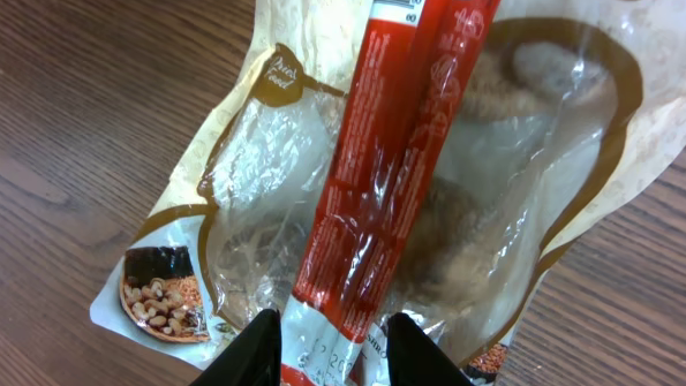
For this image, determine the depth of the spot at 401,171.
Answer:
Around 0.096 m
For this image, determine the depth of the spot at 256,341.
Answer:
Around 0.073 m
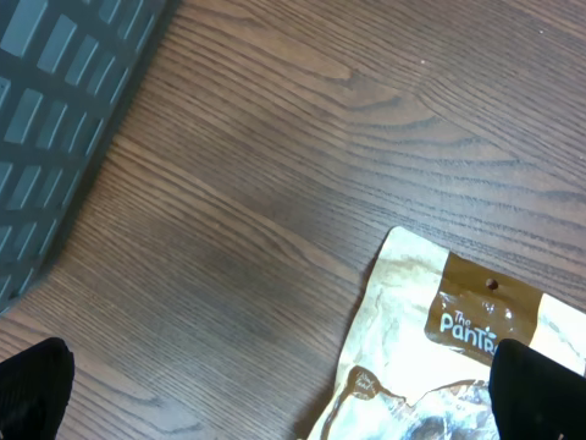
For this image, determine the depth of the spot at 542,187.
Answer:
Around 0.282 m
For this image, determine the depth of the spot at 164,199.
Answer:
Around 0.295 m
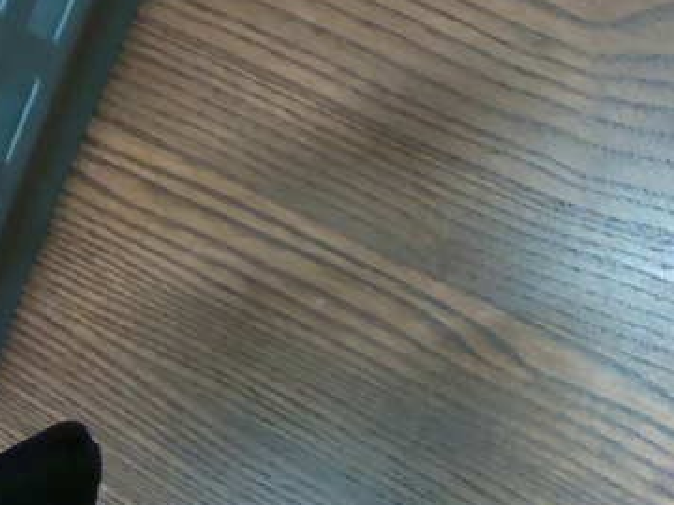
For this image, determine the depth of the spot at 512,161.
Answer:
Around 0.194 m
For this image, determine the depth of the spot at 270,266.
Answer:
Around 0.212 m
